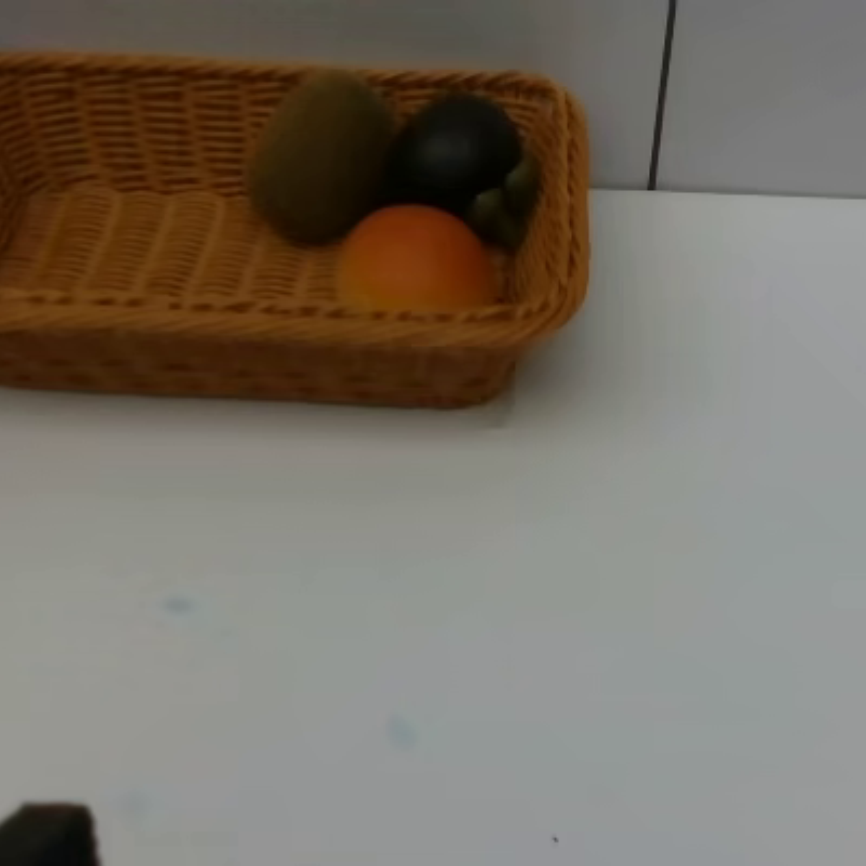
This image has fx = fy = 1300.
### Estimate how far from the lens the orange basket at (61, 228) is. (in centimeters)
70.0

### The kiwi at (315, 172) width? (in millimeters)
62

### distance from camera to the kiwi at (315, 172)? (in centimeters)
65.5

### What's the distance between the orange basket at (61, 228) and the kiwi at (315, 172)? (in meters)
0.149

